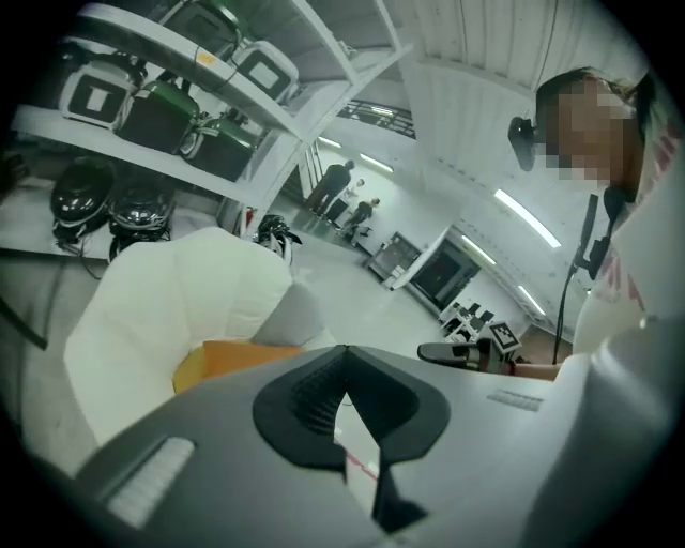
Operator: Check which of the spot at pixel [275, 180] and the pillow located at [230, 356] is farther from the camera.
Robot: the spot at pixel [275, 180]
Operator: How far back from the lens is the spot at pixel [435, 237] (centimeters)? Roughly is fine.
Robot: 378cm
Operator: What's the camera depth reading for the spot at pixel [242, 348] (centimeters)? Roughly is fine.
Robot: 42cm
Operator: The spot at pixel [369, 126] is how far from the camera (centimeters)? Roughly is fine.
Robot: 345cm
Operator: What's the length of the vector from the pillow located at [230, 356] to the spot at pixel [242, 348] (centimeters)? Roughly is fine.
Robot: 5cm
Operator: The spot at pixel [380, 121] is how far from the camera (centimeters)? Roughly is fine.
Robot: 345cm
Operator: distance camera the spot at pixel [386, 270]
Answer in centimeters. Roughly is fine.
Robot: 421cm
Operator: How far does the spot at pixel [396, 256] lie from the point of view of this shot (centimeters)? Roughly is fine.
Robot: 413cm
